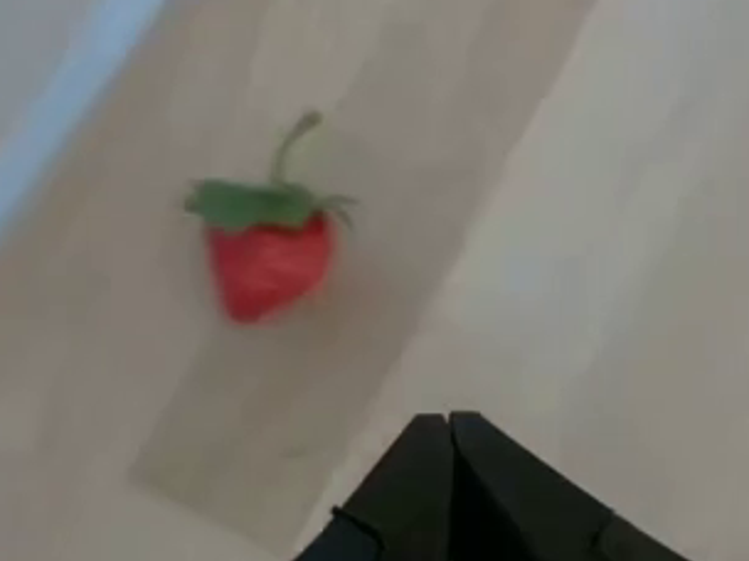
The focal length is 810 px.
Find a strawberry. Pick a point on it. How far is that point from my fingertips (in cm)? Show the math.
Where the fingertips would meet: pixel (446, 443), depth ≈ 10.9 cm
Strawberry: pixel (267, 220), depth ≈ 19.5 cm
Ahead = object depth - fingertip depth = 19.5 - 10.9 = 8.6 cm
Right of the fingertips ≈ -3.5 cm
Down from the fingertips ≈ -4.0 cm
Straight-line distance = √(ahead² + right² + down²) = √(8.6² + (-3.5)² + (-4.0)²) = 10.1 cm
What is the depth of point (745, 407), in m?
0.216
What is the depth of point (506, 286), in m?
0.212
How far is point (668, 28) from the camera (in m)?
0.212
